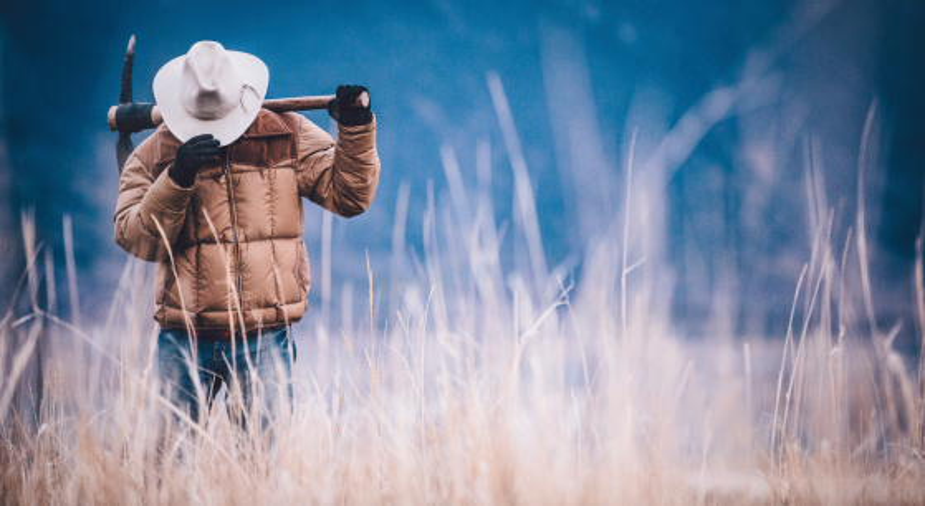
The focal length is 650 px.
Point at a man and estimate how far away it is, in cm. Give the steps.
Pixel: (234, 220)
Opposite edges: (197, 419), (250, 55)
Size in pixels = √((250 - 197)² + (419 - 55)²) = 368 px
True size ≈ 112.5 cm
Distance = focal length × true size / size in pixels = 650 × 112.5 / 368 = 198.7 cm
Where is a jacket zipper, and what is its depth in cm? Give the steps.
Pixel: (234, 225)
Opposite edges: (227, 147), (242, 329)
Size in pixels = √((242 - 227)² + (329 - 147)²) = 183 px
True size ≈ 55.4 cm
Distance = focal length × true size / size in pixels = 650 × 55.4 / 183 = 196.8 cm
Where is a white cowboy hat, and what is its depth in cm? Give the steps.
Pixel: (210, 91)
Opposite edges: (158, 103), (268, 81)
Size in pixels = √((268 - 158)² + (103 - 81)²) = 112 px
True size ≈ 34.2 cm
Distance = focal length × true size / size in pixels = 650 × 34.2 / 112 = 198.5 cm
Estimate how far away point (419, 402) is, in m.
1.858
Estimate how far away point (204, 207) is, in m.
1.943
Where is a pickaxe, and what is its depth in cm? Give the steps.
Pixel: (153, 118)
Opposite edges: (106, 114), (368, 98)
Size in pixels = √((368 - 106)² + (114 - 98)²) = 262 px
True size ≈ 85.1 cm
Distance = focal length × true size / size in pixels = 650 × 85.1 / 262 = 211.1 cm
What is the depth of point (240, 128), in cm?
197.1
